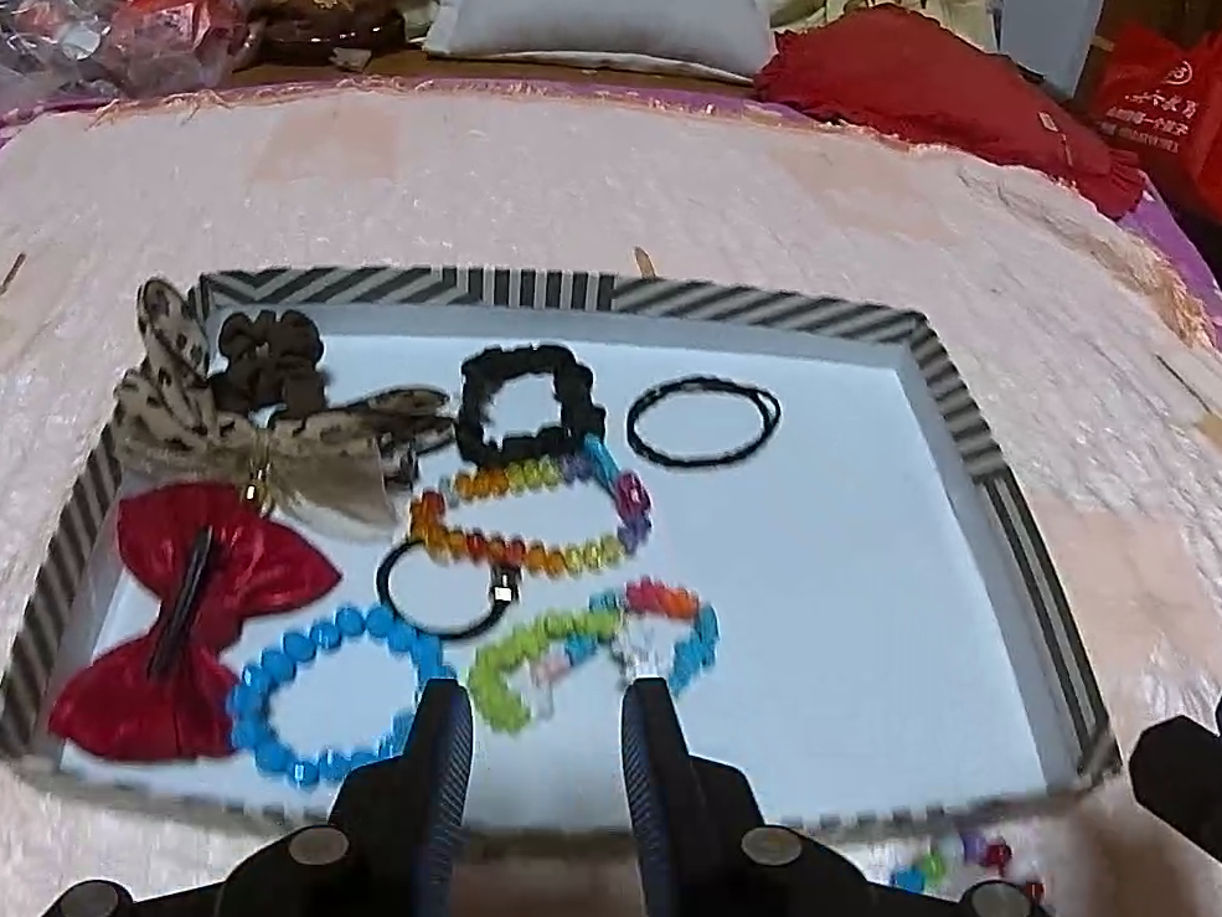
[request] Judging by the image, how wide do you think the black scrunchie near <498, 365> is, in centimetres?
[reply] around 5.2 cm
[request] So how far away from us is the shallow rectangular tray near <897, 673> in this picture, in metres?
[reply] around 0.234 m
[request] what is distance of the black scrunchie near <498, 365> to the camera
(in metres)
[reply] around 0.298 m
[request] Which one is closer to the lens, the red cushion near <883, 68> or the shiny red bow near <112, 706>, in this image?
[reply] the shiny red bow
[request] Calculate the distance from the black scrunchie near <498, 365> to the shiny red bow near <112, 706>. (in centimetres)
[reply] around 19.0 cm
